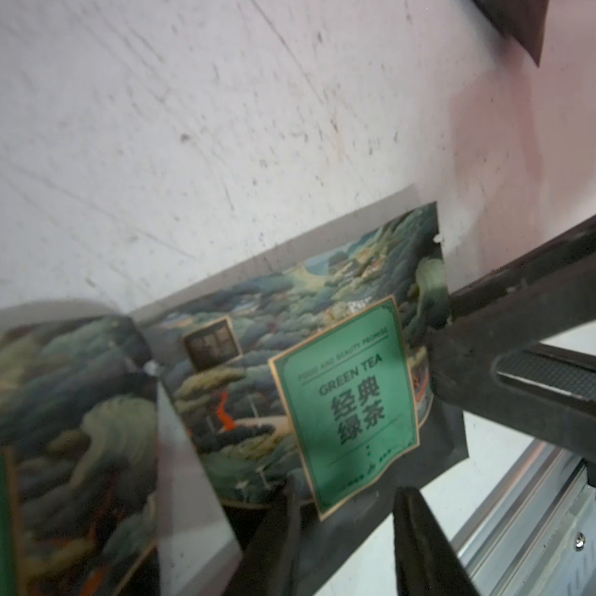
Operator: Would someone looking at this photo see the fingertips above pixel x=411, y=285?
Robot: No.
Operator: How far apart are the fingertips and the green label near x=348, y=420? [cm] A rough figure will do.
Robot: Around 2 cm, I'd say.
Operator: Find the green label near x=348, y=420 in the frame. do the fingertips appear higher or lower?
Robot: The fingertips are lower in the frame.
